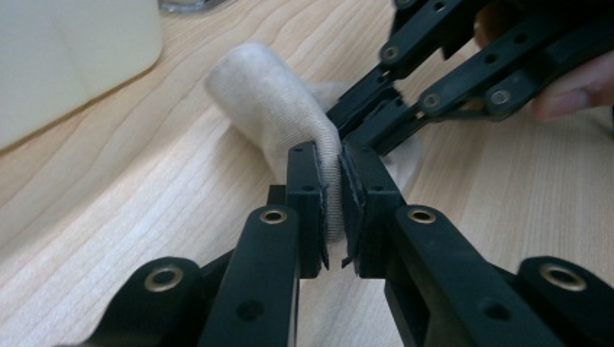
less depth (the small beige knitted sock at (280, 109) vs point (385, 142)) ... the small beige knitted sock at (280, 109)
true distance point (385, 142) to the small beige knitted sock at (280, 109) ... 54 mm
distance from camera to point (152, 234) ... 123 mm
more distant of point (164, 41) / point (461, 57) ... point (461, 57)
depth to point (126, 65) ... 152 mm
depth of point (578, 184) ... 186 mm
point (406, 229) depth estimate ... 66 mm
